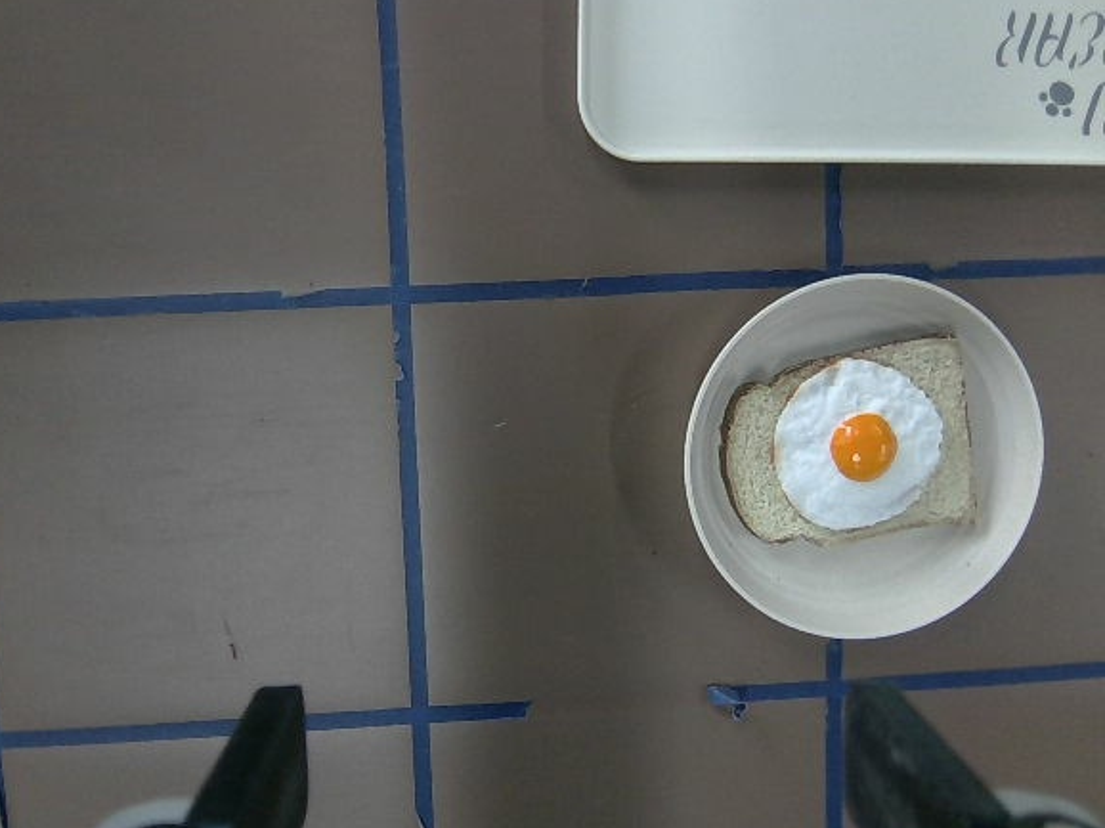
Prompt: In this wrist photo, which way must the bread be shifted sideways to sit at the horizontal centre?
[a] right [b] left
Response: b

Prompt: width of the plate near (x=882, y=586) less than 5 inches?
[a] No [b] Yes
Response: a

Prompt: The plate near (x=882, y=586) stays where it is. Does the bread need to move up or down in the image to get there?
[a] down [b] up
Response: a

